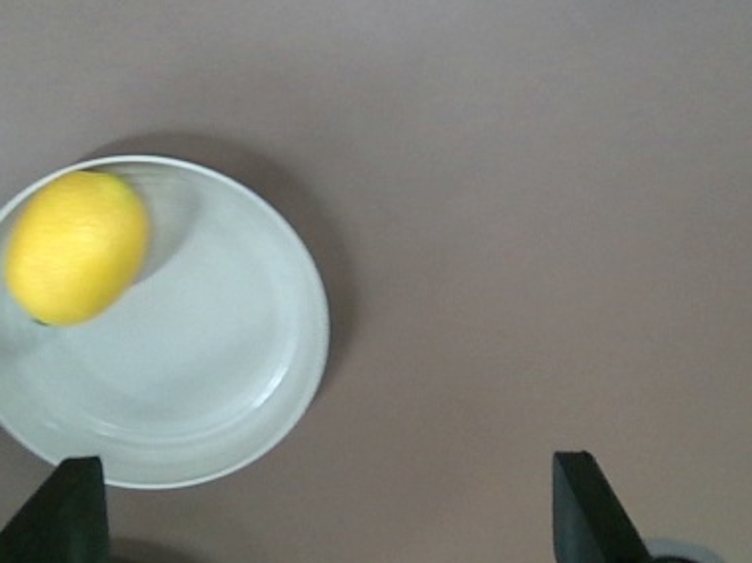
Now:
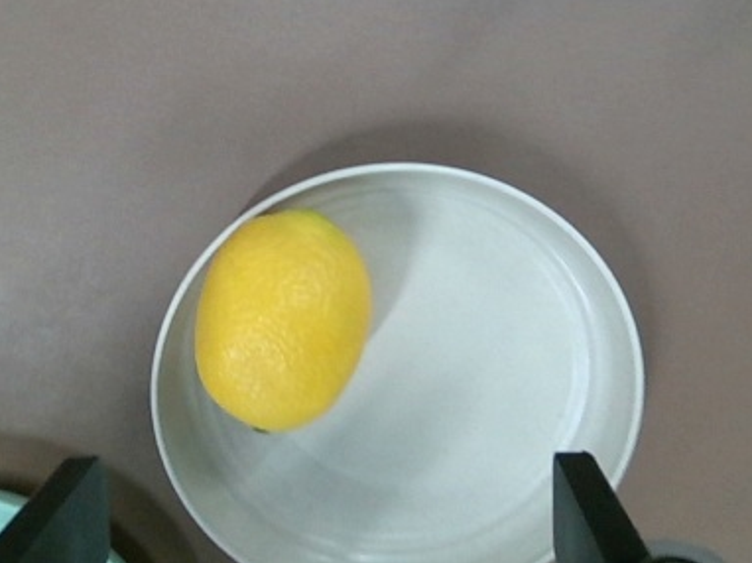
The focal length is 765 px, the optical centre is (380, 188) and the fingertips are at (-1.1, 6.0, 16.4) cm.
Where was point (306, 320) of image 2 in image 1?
[86, 251]
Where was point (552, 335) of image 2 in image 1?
[274, 316]
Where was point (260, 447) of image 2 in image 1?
[37, 335]
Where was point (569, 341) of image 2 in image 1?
[285, 323]
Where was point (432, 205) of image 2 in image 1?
[214, 201]
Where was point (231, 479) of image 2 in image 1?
[8, 354]
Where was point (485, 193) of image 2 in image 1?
[252, 205]
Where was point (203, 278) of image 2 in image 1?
[26, 201]
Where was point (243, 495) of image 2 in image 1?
[15, 368]
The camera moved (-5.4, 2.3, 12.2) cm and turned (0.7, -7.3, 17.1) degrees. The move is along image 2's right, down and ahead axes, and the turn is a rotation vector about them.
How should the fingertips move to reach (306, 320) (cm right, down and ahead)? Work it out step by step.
In image 1: (86, 251)
Lens distortion: small
Corrected for the turn = (86, 251) rotated by (-0.7, 7.3, -17.1) degrees = (223, 324)
Parallax in x = 223 − 306 = -83 px
Pixels from centre = 223 − 380 = -157 px
Depth = (focal length × move right − pixels from centre × move ahead) / parallax = (765 × (-5.4) − (-157) × 12.2) / (-83) = (-4131 − (-1915.4)) / (-83) = -2215.6 / (-83) = 26.7 cm
Right of the camera = (x − centre x) × depth / focal length = (306 − 380) × 26.7 / 765 = -2.6 cm
Down from the camera = (y − centre y) × depth / focal length = (320 − 188) × 26.7 / 765 = 4.6 cm
From the fingertips = (right, down, depth) − fingertips = (-2.6, 4.6, 26.7) − (-1.1, 6.0, 16.4) = (-1.5, -1.4, 10.3) cm
Between the fingers? no
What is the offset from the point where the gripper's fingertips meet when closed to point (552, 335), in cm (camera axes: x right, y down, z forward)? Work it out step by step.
In image 1: (274, 316)
Lens distortion: small
Corrected for the turn = (274, 316) rotated by (-0.7, 7.3, -17.1) degrees = (414, 336)
Parallax in x = 414 − 552 = -138 px
Pixels from centre = 414 − 380 = 34 px
Depth = (focal length × move right − pixels from centre × move ahead) / parallax = (765 × (-5.4) − 34 × 12.2) / (-138) = (-4131 − 414.8) / (-138) = -4545.8 / (-138) = 32.9 cm
Right of the camera = (x − centre x) × depth / focal length = (552 − 380) × 32.9 / 765 = 7.4 cm
Down from the camera = (y − centre y) × depth / focal length = (335 − 188) × 32.9 / 765 = 6.3 cm
From the fingertips = (right, down, depth) − fingertips = (7.4, 6.3, 32.9) − (-1.1, 6.0, 16.4) = (8.5, 0.3, 16.5) cm
Between the fingers? no
